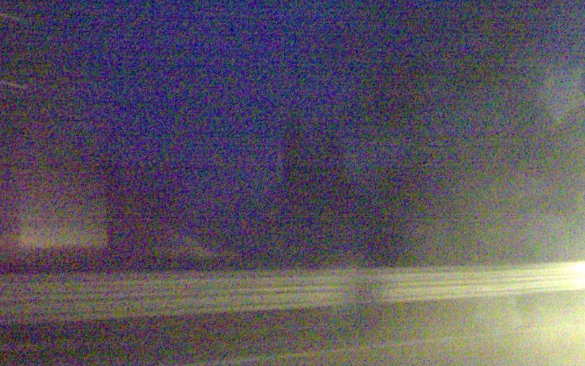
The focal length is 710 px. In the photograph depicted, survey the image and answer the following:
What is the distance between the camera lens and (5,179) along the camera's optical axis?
13544mm

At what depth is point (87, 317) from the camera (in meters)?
12.1

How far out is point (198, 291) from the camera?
13.0 metres

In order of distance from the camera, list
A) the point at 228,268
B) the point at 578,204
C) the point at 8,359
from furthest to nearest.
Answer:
the point at 578,204
the point at 228,268
the point at 8,359

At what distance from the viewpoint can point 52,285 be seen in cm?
1190

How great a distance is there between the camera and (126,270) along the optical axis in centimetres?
1242

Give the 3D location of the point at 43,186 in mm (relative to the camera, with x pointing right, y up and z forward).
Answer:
(-4349, -105, 13829)

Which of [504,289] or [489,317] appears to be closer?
[489,317]

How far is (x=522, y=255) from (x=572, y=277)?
9.43 feet

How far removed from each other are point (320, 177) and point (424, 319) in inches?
928

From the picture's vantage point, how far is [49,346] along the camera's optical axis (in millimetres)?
11593

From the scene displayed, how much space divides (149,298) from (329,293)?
365cm

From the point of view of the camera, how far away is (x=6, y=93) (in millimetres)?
13590

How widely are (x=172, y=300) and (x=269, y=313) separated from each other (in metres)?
1.91

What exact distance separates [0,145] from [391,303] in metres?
7.96

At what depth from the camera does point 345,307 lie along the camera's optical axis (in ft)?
47.6

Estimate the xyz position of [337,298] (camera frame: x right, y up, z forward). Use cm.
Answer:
(93, -227, 1451)

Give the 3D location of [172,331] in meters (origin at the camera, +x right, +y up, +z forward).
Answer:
(-2.01, -2.47, 12.69)

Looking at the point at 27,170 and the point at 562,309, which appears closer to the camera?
the point at 27,170

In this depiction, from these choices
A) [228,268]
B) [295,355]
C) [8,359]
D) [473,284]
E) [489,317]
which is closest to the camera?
[295,355]

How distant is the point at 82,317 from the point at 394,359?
540cm

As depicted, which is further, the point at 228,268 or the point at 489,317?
the point at 489,317

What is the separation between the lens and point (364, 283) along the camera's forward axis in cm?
1479
